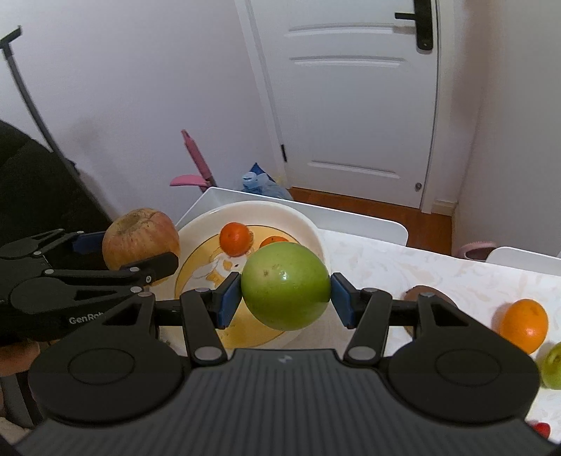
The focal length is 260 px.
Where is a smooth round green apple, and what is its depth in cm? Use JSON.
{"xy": [285, 282], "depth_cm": 11.7}
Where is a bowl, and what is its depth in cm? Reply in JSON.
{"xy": [203, 263], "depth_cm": 31.3}
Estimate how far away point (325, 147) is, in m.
1.283
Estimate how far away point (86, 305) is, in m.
0.102
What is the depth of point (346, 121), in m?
1.122
